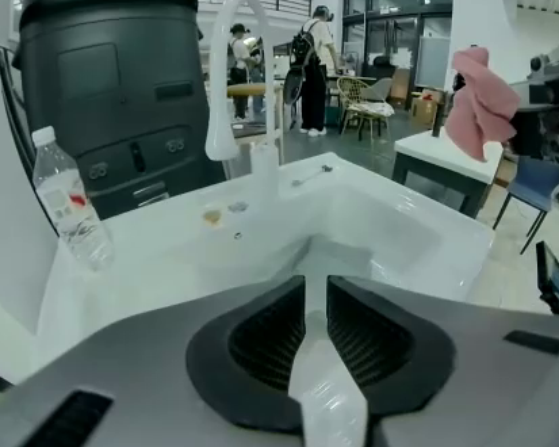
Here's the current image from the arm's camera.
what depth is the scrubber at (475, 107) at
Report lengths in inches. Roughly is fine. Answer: 5 inches
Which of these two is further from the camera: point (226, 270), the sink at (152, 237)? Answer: point (226, 270)
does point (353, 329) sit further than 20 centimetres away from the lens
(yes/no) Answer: no
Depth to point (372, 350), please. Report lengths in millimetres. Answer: 76 millimetres
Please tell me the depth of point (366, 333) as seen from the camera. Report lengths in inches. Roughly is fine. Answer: 3 inches
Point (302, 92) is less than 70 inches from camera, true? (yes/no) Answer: no
